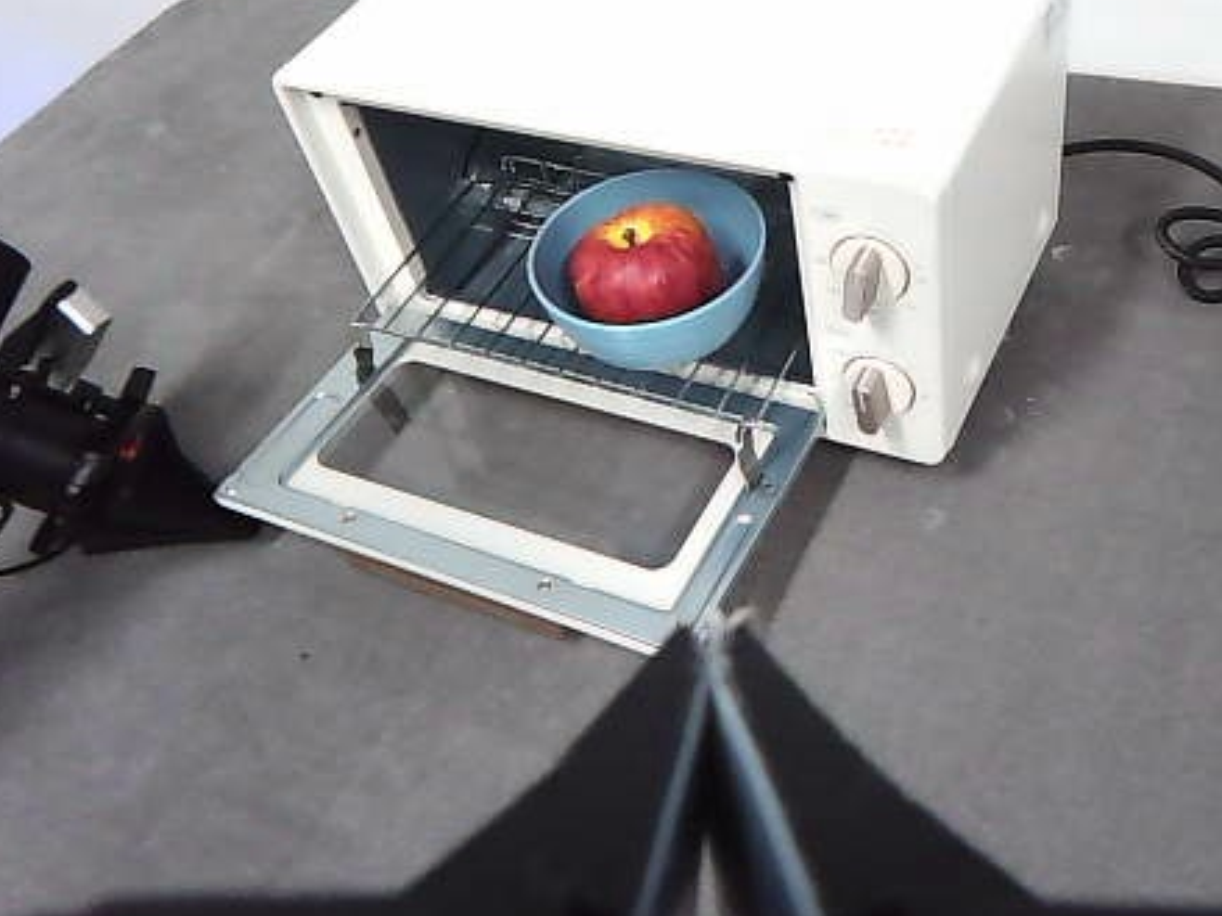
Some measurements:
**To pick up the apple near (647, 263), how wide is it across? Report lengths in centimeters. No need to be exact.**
~7 cm.

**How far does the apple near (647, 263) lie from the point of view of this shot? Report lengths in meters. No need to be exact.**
~0.59 m.

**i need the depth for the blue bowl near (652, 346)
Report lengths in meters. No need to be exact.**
~0.61 m.

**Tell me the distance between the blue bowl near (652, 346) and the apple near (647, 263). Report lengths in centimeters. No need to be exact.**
~4 cm.

